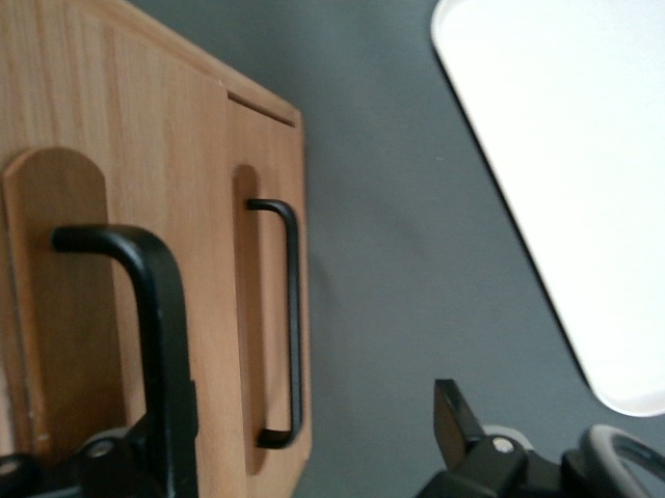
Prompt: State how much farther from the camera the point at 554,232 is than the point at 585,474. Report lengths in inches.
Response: With the point at 585,474 set to zero depth, the point at 554,232 sits at 9.7 inches.

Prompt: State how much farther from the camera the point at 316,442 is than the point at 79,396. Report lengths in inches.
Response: With the point at 79,396 set to zero depth, the point at 316,442 sits at 11.5 inches.

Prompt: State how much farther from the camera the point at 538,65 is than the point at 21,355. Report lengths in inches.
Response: With the point at 21,355 set to zero depth, the point at 538,65 sits at 8.0 inches.

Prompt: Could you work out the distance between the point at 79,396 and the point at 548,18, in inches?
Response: As the crow flies, the point at 79,396 to the point at 548,18 is 15.1 inches.

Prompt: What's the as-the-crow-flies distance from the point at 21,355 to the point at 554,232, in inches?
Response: A string stretched from the point at 21,355 to the point at 554,232 would measure 13.8 inches.

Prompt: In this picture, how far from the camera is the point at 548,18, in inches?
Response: The camera is separated from the point at 548,18 by 12.2 inches.

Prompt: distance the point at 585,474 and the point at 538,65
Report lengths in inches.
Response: Measured in 3D, the distance from the point at 585,474 to the point at 538,65 is 12.6 inches.

